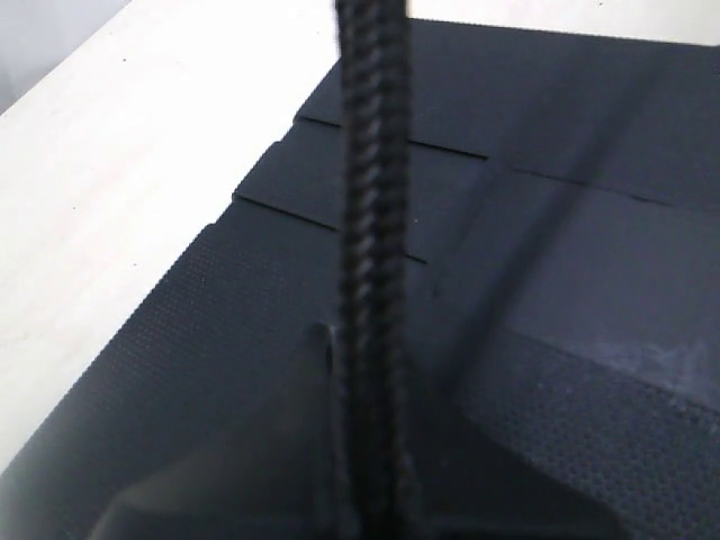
I'm trying to figure out if the point at <273, 416> or the point at <293, 185> is closer to the camera. Which? -> The point at <273, 416>
For this image, is the camera closer to the point at <161, 75> or not, when compared with the point at <500, 498>? Write 1 for yes and 0 for no. -> 0
What's the depth of the point at <309, 116> in this frame (inches)? -> 7.7 in
camera to the point at <225, 332> distance pls
Give it in inches. -> 5.8 in
Give me the range from the camera to the point at <431, 482>. Give it in inches. -> 2.4 in
How long would a straight line from the point at <161, 75> to the point at <225, 332> be (inches)? -> 10.1 in
